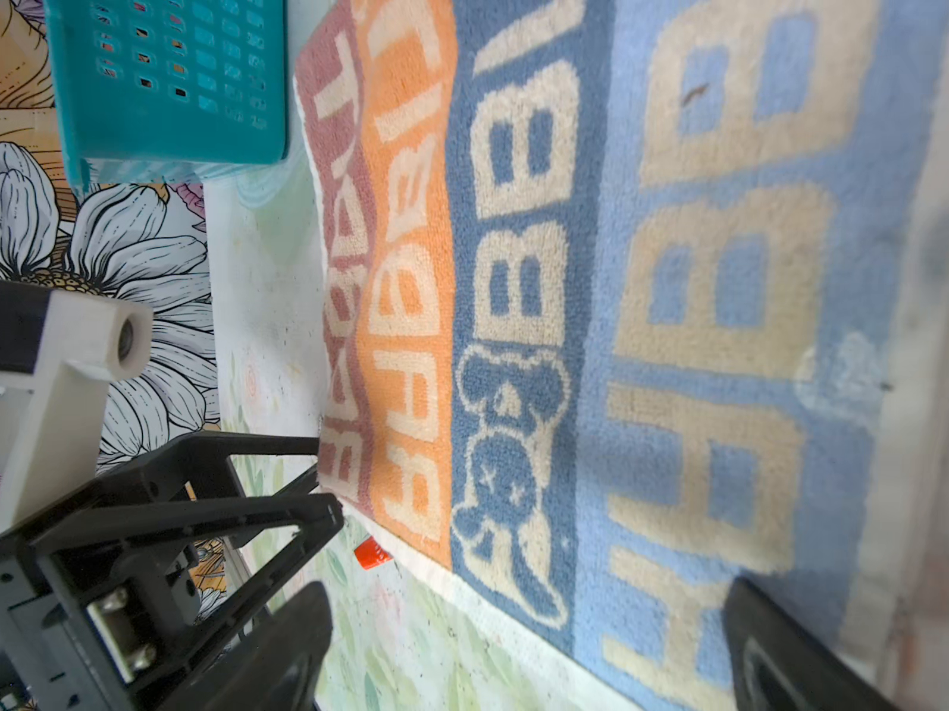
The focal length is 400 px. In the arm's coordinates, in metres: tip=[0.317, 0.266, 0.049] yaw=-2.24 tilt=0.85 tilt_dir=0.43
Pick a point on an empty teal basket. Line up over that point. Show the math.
Empty teal basket: at (171, 78)
Going straight down, the gripper lands at: (591, 555)
Error right in the picture ≈ -0.237 m
Error up in the picture ≈ 0.185 m
Picture right, in the arm's axes = (cos(yaw), sin(yaw)) = (cos(-2.24), sin(-2.24)) = (-0.620, -0.784)
Picture up, in the arm's axes = (-sin(yaw), cos(yaw)) = (0.784, -0.620)
Move = error right × picture right + error up × picture up = -0.237 × (-0.620, -0.784) + 0.185 × (0.784, -0.620) = (0.292, 0.071) m
Goal = tip + move = (0.317, 0.266) + (0.292, 0.071) = (0.609, 0.337) m
Length of the move = √(0.292² + 0.071²) = 0.301 m
Lined up already (within 0.02 m)? 0.301 ≥ 0.02, so no
